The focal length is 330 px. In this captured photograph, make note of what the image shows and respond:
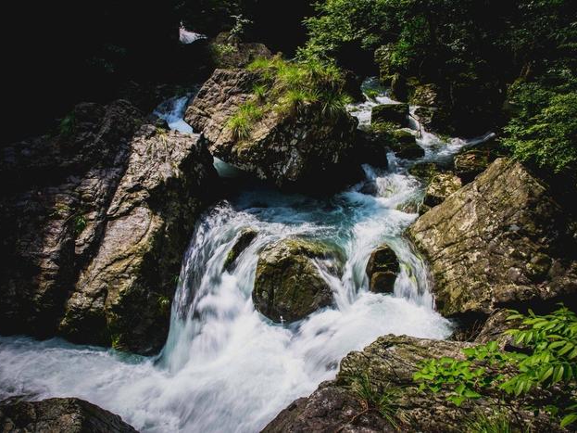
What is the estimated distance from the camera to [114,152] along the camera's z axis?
305 inches

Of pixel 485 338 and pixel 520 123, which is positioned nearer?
pixel 485 338

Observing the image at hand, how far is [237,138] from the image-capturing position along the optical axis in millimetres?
8304

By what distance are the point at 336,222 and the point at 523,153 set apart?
4058 millimetres

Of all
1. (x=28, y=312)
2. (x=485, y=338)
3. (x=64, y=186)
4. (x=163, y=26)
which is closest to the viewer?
(x=485, y=338)

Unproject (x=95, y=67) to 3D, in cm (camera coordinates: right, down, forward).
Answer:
(-636, -493, 1096)

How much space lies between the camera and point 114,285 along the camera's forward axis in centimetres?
600

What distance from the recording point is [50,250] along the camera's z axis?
20.3 ft

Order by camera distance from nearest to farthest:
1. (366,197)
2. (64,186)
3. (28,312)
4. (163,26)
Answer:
1. (28,312)
2. (64,186)
3. (366,197)
4. (163,26)

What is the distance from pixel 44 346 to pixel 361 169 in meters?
8.53

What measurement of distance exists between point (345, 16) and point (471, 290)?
9582 mm

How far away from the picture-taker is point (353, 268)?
22.3ft

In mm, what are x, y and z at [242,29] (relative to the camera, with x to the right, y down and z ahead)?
(-2321, -9429, 16541)

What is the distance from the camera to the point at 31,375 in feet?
17.6

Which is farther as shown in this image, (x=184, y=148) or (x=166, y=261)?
(x=184, y=148)

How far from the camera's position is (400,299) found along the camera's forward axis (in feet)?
20.5

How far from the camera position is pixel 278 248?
21.2ft

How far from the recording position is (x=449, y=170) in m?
9.53

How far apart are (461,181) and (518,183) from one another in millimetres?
2008

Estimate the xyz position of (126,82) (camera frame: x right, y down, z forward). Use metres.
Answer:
(-6.26, -5.20, 12.80)

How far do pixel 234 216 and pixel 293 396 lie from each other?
452 cm

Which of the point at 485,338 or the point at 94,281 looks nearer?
the point at 485,338

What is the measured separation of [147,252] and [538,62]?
1152 cm
